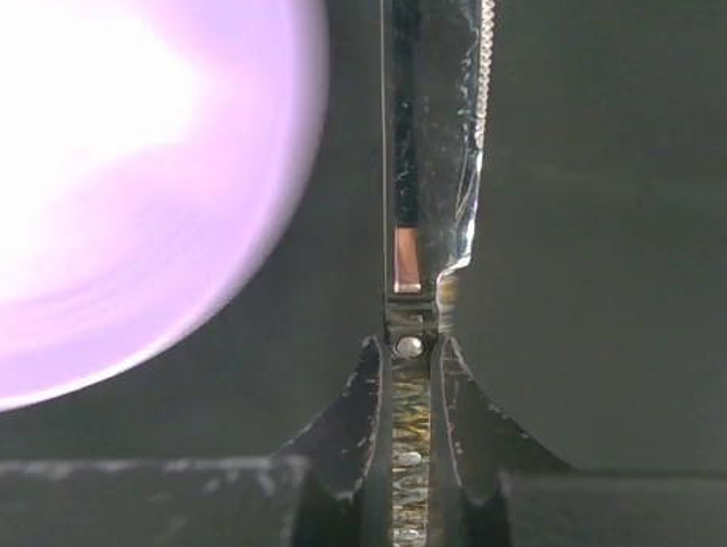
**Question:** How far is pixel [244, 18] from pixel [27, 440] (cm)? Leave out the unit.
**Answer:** 15.4

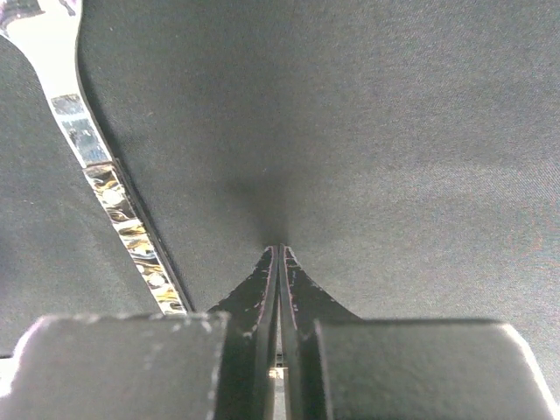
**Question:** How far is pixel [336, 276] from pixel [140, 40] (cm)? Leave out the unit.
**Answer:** 12.1

